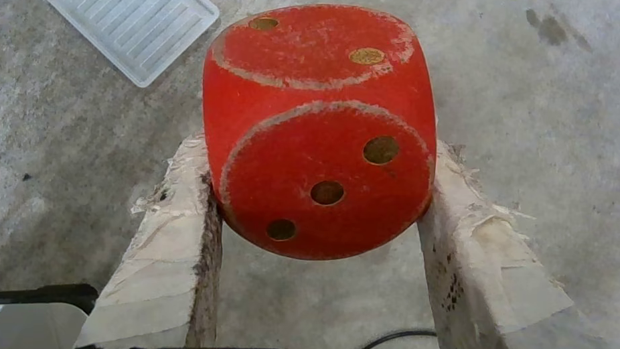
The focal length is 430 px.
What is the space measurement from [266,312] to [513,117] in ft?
1.533

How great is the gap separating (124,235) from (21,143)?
0.236m

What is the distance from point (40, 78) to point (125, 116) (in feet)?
0.549

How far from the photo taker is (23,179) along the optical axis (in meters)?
0.647

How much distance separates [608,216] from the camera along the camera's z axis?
0.649m

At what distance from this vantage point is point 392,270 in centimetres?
62.2

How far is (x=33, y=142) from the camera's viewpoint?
0.658m

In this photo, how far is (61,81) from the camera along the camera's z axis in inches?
26.72

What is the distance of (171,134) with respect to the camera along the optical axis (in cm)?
65.8

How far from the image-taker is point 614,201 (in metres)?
0.653

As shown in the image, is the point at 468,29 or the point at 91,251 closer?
the point at 91,251

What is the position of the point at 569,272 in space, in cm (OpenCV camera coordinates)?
(36.5, 13.8, 62.9)

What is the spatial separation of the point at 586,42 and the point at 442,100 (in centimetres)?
24.9

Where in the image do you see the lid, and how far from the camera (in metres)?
[132,3], 0.703 metres

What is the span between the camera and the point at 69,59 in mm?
686

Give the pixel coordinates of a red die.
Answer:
[321,126]

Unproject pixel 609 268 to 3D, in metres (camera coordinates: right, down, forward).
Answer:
(0.424, 0.133, 0.636)

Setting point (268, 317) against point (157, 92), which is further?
point (157, 92)
